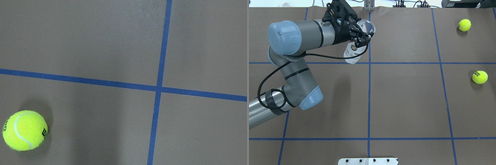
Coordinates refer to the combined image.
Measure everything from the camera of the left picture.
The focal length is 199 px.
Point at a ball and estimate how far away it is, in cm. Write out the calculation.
Pixel: (24, 130)
Opposite edges: (25, 110), (25, 150)
Span in the image = 150 − 110 = 40 px
Actual span ≈ 6.6 cm
Depth = focal length × actual span ÷ span in the image = 199 × 6.6 ÷ 40 = 32.8 cm
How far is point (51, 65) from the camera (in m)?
0.38
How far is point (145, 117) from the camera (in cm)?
37.6
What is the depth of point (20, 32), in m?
0.38
